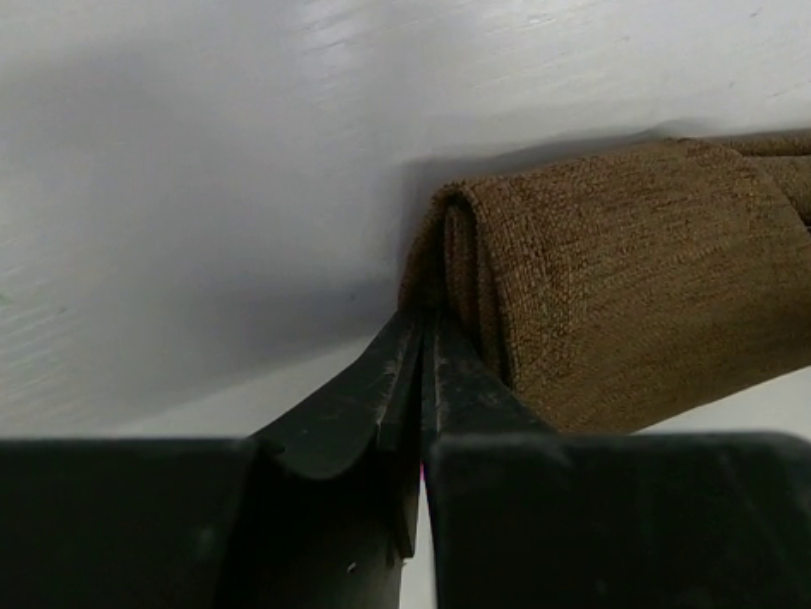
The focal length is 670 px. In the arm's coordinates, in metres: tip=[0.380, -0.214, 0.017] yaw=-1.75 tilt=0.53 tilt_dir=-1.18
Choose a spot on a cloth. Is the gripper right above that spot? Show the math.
Cloth: pixel (640, 283)
Spot straight below the gripper: (418, 305)
Gap right in the image: about 0.038 m
Gap up in the image: about 0.012 m
Image right, in the arm's axes = (cos(yaw), sin(yaw)) = (cos(-1.75), sin(-1.75)) = (-0.178, -0.984)
Image up, in the arm's axes = (-sin(yaw), cos(yaw)) = (0.984, -0.178)
Move = gap right * image right + gap up * image up = 0.038 * (-0.178, -0.984) + 0.012 * (0.984, -0.178) = (0.005, -0.040) m
Goal = tip + move = (0.380, -0.214) + (0.005, -0.040) = (0.385, -0.254) m
Distance to move = sqrt(0.005^2 + (-0.040)^2) = 0.040 m
Lined up (within 0.02 m)? 0.040 >= 0.02, so no
